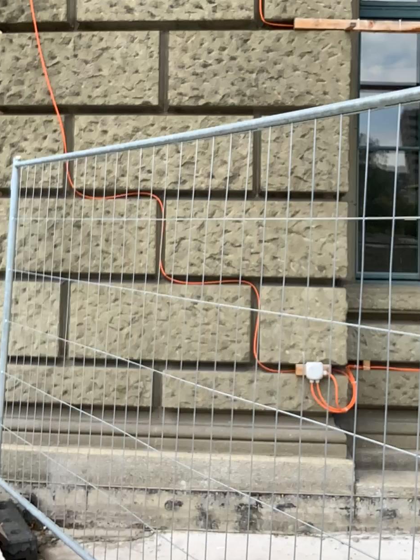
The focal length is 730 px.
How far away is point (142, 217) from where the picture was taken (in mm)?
4134

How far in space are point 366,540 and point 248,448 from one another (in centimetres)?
82

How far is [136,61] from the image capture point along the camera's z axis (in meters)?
4.37

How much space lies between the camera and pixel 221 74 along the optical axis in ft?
14.1

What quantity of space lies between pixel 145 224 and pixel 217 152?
606 millimetres

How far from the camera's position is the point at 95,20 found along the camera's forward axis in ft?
14.5

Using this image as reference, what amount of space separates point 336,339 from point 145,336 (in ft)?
3.65

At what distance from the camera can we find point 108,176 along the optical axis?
423 centimetres

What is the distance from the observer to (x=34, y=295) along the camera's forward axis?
445cm

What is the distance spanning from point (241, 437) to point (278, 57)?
2253 millimetres

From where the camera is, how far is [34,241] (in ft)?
14.4

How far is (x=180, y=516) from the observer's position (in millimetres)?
4208

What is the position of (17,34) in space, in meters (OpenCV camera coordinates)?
(-1.19, -1.51, 4.47)

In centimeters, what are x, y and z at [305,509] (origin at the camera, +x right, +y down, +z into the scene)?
(55, 131, 419)

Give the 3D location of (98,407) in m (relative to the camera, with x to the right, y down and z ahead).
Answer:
(-0.66, 0.76, 4.42)

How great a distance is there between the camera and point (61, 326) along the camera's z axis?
4.41 m

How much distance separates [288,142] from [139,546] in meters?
2.40
